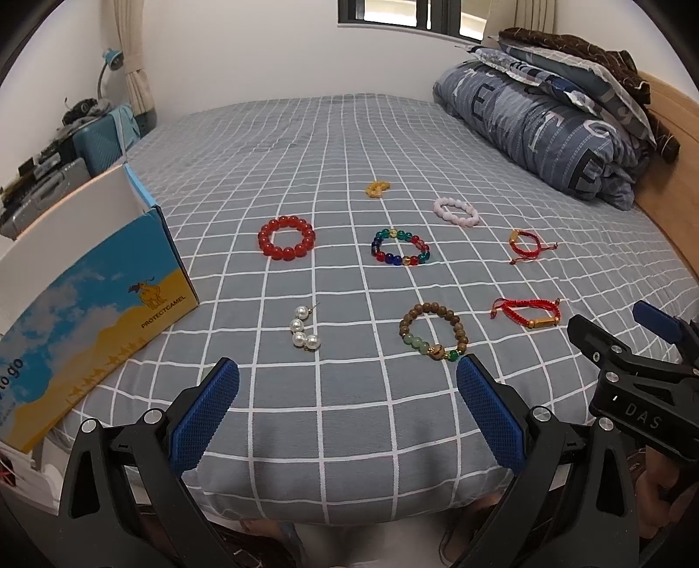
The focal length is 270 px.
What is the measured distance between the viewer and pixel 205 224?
0.336m

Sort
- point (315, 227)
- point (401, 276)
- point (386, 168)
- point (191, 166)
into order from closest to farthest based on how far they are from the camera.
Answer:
point (401, 276), point (315, 227), point (386, 168), point (191, 166)

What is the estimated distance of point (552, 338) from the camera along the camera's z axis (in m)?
0.207

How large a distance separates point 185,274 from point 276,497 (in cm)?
19.9

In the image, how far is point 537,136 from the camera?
19.44 inches

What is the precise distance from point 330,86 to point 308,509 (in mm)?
1348

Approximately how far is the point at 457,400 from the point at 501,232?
0.270 meters

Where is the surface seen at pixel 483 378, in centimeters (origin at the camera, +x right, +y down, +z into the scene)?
(5.1, 3.4, 8.8)

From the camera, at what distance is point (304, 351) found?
0.204m

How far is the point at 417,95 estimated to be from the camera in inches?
39.62

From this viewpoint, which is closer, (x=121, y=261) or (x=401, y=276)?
(x=121, y=261)

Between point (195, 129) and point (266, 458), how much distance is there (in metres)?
1.148

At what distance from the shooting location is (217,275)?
0.268m

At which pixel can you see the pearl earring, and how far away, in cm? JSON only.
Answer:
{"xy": [296, 325], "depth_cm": 21.6}

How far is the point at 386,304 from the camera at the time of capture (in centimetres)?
24.2

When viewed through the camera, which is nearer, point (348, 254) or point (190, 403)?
point (190, 403)

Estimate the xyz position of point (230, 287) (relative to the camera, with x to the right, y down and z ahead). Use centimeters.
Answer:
(-11.9, 0.0, 25.6)

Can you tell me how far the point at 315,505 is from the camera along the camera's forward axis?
13.0cm
